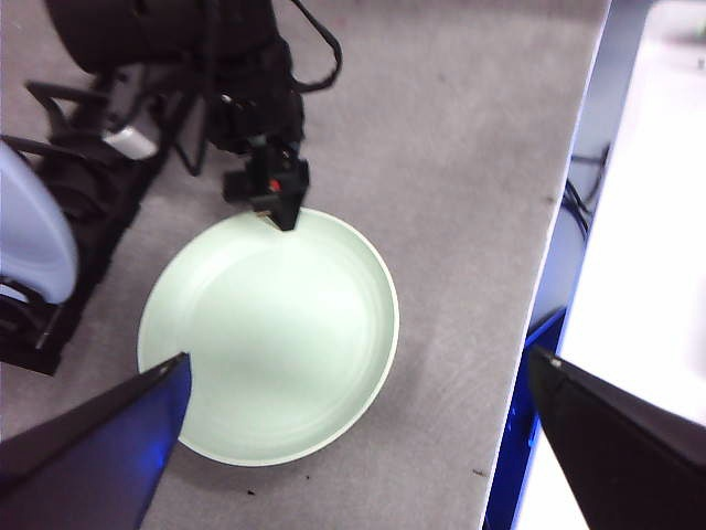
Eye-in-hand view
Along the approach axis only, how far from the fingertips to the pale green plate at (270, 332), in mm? 238 mm
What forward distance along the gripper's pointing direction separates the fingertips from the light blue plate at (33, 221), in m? 0.220 m
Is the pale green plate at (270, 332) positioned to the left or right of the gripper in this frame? Left
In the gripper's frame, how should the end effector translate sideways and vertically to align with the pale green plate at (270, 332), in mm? Left: 72 mm, down: 117 mm
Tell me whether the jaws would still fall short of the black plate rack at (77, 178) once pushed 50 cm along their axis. No
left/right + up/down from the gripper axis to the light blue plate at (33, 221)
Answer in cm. Left: 22.5 cm, down: 2.1 cm
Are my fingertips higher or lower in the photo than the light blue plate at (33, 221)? Lower
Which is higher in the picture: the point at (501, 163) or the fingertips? The point at (501, 163)
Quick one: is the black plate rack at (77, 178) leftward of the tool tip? Yes
